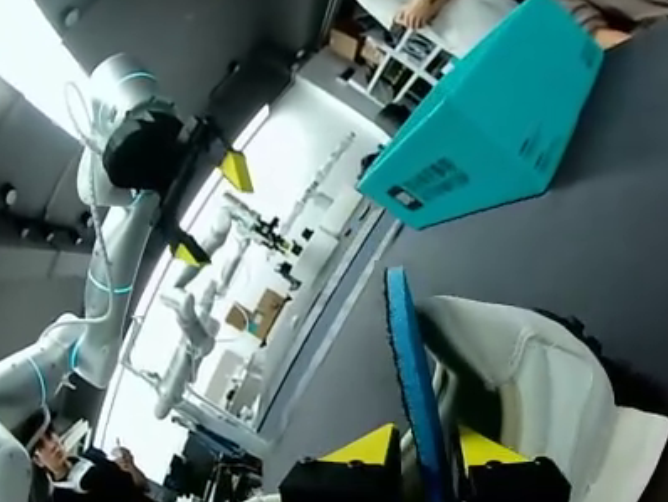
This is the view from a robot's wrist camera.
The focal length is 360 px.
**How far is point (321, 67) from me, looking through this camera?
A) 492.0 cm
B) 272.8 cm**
A) 492.0 cm

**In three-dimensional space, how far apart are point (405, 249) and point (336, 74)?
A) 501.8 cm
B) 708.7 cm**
A) 501.8 cm

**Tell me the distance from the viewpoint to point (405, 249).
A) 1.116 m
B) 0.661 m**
B) 0.661 m

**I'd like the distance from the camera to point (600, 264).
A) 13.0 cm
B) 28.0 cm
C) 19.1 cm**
C) 19.1 cm

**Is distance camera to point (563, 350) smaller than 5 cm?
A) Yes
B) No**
B) No

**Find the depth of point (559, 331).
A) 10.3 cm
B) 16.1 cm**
A) 10.3 cm

